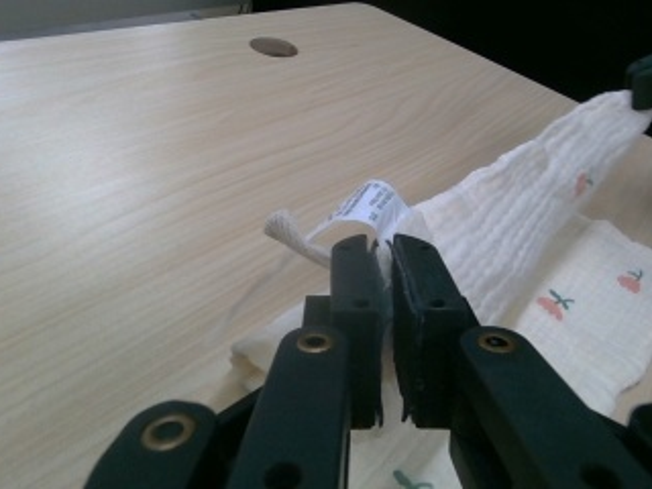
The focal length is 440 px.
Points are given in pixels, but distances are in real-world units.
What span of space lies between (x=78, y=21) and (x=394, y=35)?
1.23 metres

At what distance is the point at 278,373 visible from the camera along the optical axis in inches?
2.49

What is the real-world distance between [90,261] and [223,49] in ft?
0.92

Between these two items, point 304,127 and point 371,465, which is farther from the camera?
point 304,127

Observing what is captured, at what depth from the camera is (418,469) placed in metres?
0.17

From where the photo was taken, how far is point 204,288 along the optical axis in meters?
0.22

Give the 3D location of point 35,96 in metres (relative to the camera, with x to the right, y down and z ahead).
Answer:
(-0.199, -0.101, 0.307)

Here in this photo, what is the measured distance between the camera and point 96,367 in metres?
0.18

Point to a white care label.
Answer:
(369,206)

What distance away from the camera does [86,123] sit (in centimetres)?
29.7

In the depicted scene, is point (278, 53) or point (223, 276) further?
point (278, 53)

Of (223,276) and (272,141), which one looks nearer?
(223,276)

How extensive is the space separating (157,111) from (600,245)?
1.084 feet

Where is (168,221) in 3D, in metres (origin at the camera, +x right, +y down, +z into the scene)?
(-0.087, -0.013, 0.246)

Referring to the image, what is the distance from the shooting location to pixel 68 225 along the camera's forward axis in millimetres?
230

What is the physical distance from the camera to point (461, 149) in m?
0.37

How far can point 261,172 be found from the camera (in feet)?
0.96

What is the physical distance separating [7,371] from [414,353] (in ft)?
0.56
